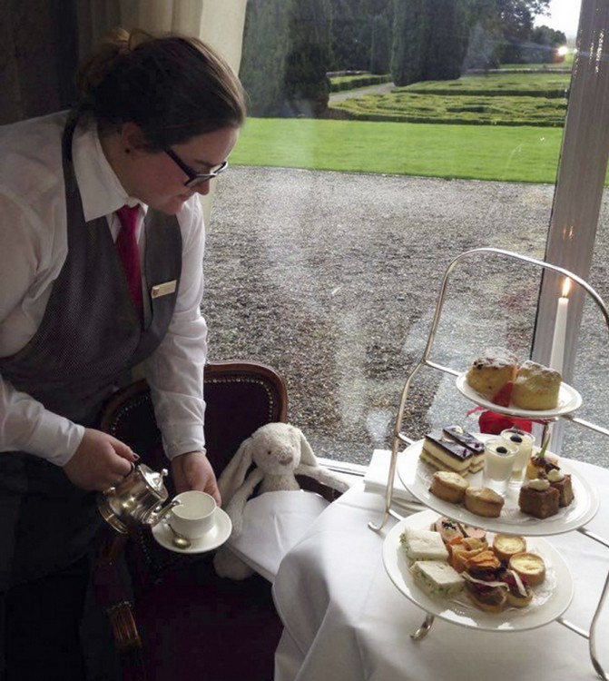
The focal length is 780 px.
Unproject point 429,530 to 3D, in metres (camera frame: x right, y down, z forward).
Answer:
(0.20, 0.31, 1.27)

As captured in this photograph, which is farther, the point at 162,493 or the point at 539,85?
the point at 539,85

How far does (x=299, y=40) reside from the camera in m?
1.87

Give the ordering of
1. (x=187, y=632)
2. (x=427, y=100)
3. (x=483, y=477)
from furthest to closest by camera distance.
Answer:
(x=427, y=100) > (x=187, y=632) > (x=483, y=477)

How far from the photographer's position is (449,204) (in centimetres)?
192

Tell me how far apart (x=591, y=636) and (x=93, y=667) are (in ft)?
3.25

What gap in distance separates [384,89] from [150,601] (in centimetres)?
128

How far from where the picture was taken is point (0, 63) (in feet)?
5.88

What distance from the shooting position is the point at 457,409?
207cm

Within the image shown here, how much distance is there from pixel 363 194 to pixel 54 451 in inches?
40.4

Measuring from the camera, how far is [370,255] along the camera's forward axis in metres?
2.03

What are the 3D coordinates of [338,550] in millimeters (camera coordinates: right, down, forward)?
(58, 353, 1303)

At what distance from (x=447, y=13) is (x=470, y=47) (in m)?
0.09

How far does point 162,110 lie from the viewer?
1.21 m

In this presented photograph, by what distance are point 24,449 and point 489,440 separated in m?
0.81

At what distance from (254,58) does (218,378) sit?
0.79m

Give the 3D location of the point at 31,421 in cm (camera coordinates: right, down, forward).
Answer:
(-47, 14, 134)

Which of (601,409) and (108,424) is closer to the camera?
(108,424)

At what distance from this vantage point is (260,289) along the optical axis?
2143mm

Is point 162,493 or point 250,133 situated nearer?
point 162,493

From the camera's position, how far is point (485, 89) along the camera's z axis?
177 centimetres

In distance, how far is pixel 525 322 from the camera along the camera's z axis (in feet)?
6.27

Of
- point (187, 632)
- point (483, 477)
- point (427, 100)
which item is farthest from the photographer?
point (427, 100)
